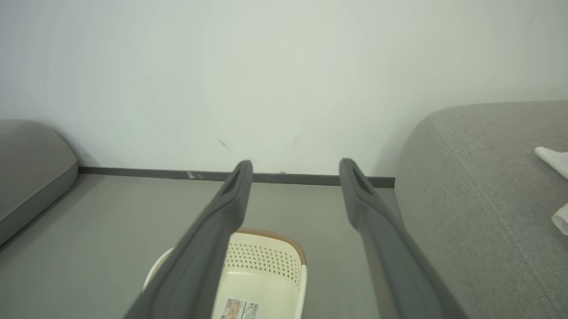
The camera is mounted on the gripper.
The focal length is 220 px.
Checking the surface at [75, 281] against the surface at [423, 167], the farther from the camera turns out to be the surface at [75, 281].
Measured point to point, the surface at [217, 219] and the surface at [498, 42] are 634 mm apart.
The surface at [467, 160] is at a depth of 316 mm.
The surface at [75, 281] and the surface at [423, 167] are 952 mm apart.
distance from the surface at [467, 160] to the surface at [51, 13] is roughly 1073 mm
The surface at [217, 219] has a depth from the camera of 76 mm.
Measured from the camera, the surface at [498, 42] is 423 mm away.
